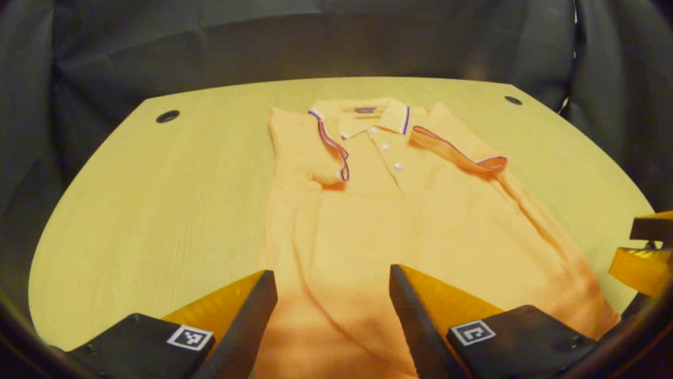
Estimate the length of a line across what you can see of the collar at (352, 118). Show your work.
True size ~ 15.1 cm
Edges: (321, 120), (410, 115)
Size in the image = sqrt((410 - 321)**2 + (120 - 115)**2) = 89 px
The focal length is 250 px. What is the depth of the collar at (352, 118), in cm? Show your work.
Depth = focal length * true size / size in the image = 250 * 15.1 / 89 = 42.4 cm
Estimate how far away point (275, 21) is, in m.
0.527
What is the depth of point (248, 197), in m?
0.270
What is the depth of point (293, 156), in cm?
32.6
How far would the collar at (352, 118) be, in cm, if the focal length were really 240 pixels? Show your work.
Depth = focal length * true size / size in the image = 240 * 15.1 / 89 = 40.7 cm
